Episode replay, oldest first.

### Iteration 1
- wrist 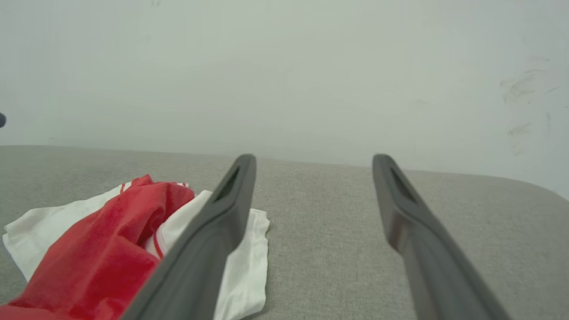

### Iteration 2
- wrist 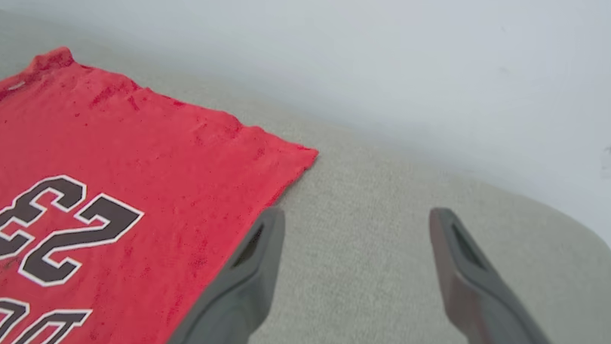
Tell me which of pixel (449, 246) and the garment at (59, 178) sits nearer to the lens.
Pixel (449, 246)
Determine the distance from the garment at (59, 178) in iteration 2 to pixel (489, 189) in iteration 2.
Around 17.3 inches
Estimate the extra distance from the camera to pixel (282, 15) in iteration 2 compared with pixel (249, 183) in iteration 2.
Around 8.1 inches
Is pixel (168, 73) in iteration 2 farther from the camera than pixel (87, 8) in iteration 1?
No
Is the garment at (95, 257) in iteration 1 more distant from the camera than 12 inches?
No
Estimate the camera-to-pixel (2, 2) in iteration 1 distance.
Around 26.2 inches
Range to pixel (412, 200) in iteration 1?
Around 3.2 inches
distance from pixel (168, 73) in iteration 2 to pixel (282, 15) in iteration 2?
Around 7.5 inches
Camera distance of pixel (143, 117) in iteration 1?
Around 28.3 inches
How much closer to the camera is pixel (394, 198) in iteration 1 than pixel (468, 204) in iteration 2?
12.0 inches
